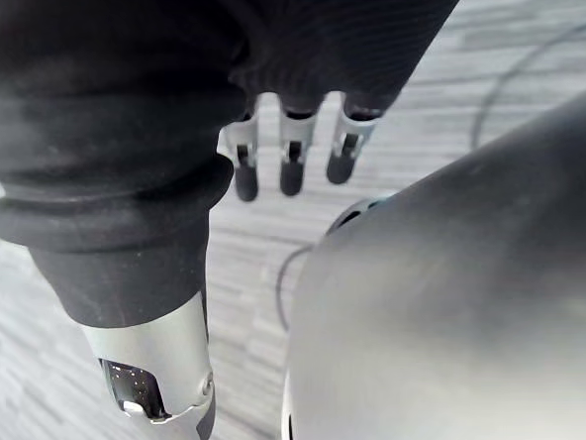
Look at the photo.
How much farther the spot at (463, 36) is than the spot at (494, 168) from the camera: 44.5 centimetres.
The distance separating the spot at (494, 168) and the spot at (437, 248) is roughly 5.1 centimetres.
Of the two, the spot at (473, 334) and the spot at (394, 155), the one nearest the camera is the spot at (473, 334).
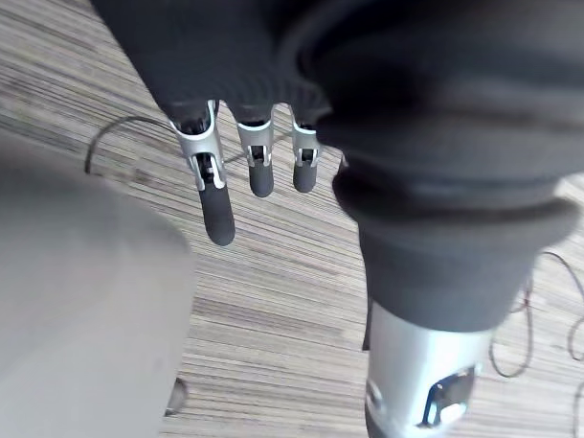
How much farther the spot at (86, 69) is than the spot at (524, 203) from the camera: 41.3 centimetres.
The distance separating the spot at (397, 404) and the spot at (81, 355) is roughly 14.3 centimetres.
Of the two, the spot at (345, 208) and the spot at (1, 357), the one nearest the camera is the spot at (345, 208).
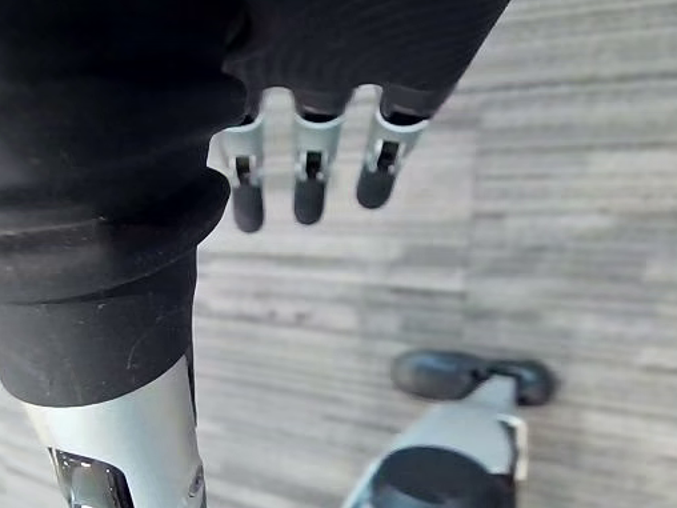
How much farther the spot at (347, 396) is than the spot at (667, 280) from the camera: 9.9 centimetres.
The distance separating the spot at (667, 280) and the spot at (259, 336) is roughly 54.2 centimetres.
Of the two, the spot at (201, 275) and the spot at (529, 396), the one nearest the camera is the spot at (529, 396).
